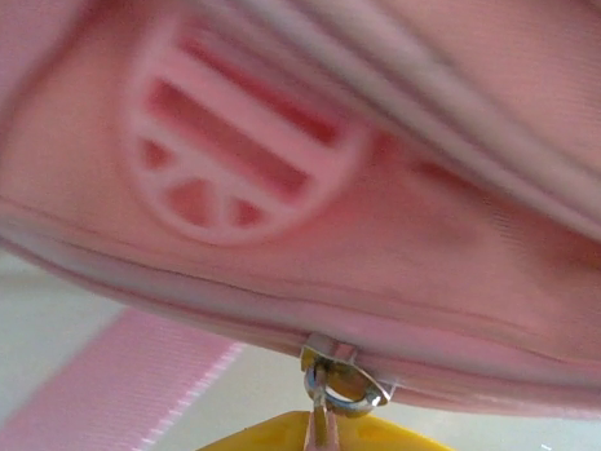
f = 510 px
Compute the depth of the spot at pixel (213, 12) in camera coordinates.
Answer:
0.063 meters
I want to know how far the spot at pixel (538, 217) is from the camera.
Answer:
0.069 meters
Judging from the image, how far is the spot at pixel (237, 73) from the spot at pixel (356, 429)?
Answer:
0.058 meters
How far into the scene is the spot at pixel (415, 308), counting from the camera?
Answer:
0.070 meters
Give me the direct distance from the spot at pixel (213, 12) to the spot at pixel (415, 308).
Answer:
0.046 meters
